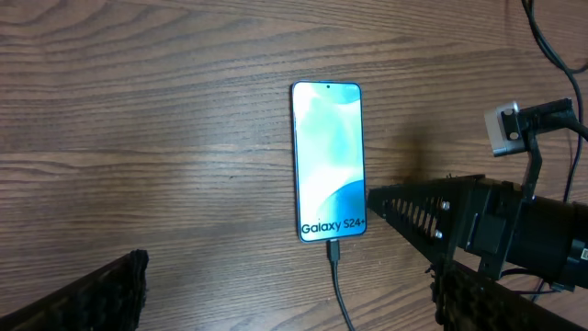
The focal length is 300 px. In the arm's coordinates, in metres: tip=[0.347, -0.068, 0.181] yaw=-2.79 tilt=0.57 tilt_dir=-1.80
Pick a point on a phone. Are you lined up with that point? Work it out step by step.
Phone: at (327, 123)
Spot straight below the gripper: (225, 205)
Error right in the image ≈ 0.097 m
Error up in the image ≈ 0.079 m
Image right, in the arm's axes = (cos(yaw), sin(yaw)) = (cos(-2.79), sin(-2.79)) = (-0.939, -0.344)
Image up, in the arm's axes = (-sin(yaw), cos(yaw)) = (0.344, -0.939)
Move = error right × image right + error up × image up = 0.097 × (-0.939, -0.344) + 0.079 × (0.344, -0.939) = (-0.064, -0.108) m
Goal = tip + move = (0.347, -0.068) + (-0.064, -0.108) = (0.283, -0.176) m
Length of the move = √((-0.064)² + (-0.108)²) = 0.126 m
Lined up (within 0.02 m)? 0.126 ≥ 0.02, so no
